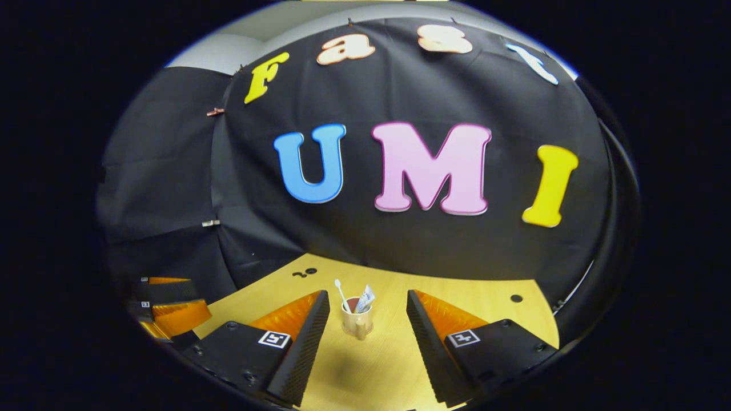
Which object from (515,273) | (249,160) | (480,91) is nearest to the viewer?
(480,91)

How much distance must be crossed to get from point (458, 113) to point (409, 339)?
29.58 inches

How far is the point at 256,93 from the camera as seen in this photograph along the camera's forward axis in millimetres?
602

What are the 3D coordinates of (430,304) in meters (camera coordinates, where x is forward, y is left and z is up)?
(0.113, -0.047, -0.079)

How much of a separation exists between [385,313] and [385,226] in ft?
1.125

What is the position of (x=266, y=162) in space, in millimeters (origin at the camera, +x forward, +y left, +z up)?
(730, 463, 248)

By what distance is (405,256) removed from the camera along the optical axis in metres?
0.675

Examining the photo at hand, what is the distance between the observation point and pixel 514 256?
1.623 feet

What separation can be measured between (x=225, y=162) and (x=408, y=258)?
3.581 feet

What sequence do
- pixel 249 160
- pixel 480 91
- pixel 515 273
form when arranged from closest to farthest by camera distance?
pixel 480 91
pixel 515 273
pixel 249 160

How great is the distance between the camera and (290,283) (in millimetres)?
661

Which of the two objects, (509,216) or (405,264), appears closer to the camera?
(509,216)

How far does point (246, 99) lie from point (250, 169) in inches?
17.94

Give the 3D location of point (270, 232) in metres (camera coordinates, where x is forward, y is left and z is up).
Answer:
(0.874, 0.509, -0.132)

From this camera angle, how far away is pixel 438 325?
3.28 inches

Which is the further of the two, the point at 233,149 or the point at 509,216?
the point at 233,149

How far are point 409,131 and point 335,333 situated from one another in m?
0.717

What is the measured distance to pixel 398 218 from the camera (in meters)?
0.620

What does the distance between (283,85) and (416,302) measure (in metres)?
0.915

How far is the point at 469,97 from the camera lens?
1.319 ft

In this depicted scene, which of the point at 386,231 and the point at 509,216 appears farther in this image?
the point at 386,231

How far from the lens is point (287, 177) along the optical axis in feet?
2.317

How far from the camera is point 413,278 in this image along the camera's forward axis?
26.87 inches
